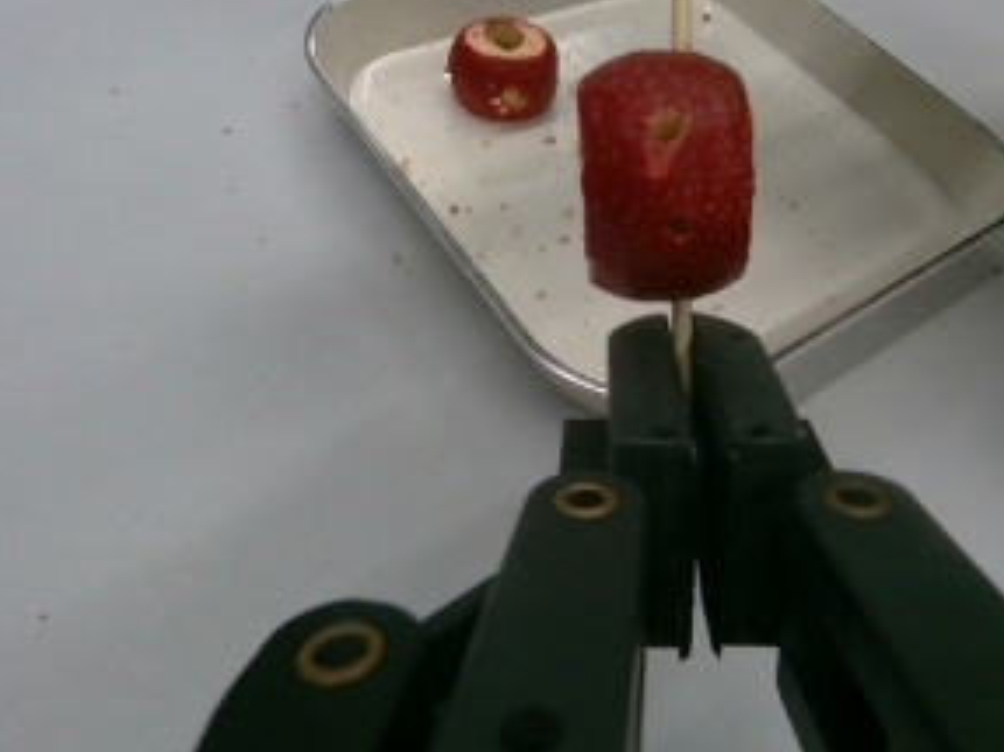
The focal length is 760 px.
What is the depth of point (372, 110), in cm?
20.0
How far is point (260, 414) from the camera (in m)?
0.147
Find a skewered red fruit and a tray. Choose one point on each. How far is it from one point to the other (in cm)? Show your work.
Skewered red fruit: pixel (662, 99), depth ≈ 8.1 cm
Tray: pixel (890, 180), depth ≈ 21.5 cm
Offset across the image ≈ 7.8 cm
Depth offset = 21.5 - 8.1 = 13.4 cm
Straight-line distance = √(offset across the image² + depth offset²) = √(7.8² + 13.4²) = 15.5 cm
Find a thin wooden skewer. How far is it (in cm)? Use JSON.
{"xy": [683, 327], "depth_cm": 9.4}
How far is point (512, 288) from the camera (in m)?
0.171
